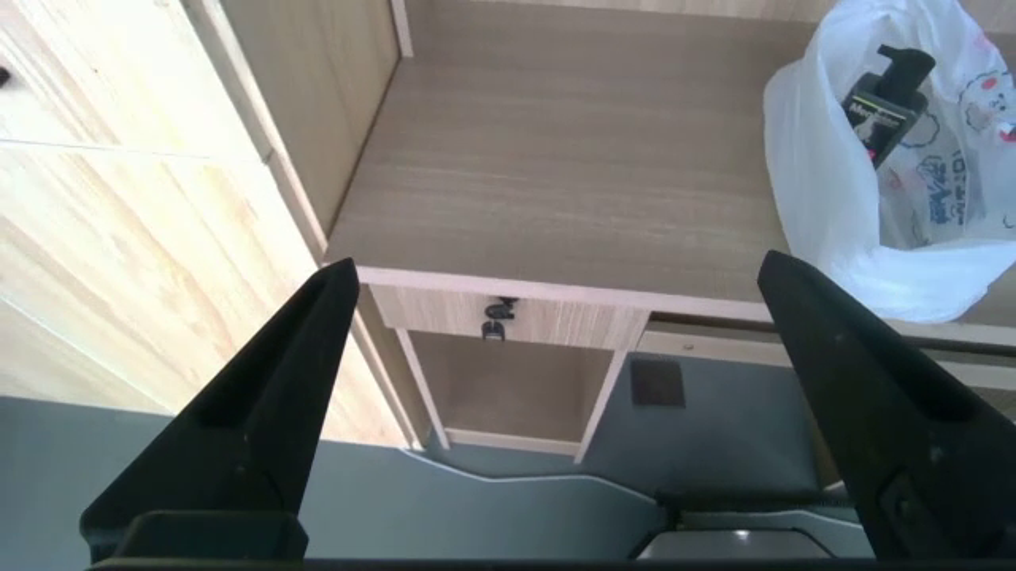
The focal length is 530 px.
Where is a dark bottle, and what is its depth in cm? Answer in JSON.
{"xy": [883, 103], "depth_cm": 45.7}
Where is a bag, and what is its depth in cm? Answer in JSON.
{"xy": [905, 229], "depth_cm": 49.2}
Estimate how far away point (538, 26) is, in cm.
68.3
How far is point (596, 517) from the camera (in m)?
1.022
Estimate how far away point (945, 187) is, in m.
0.504
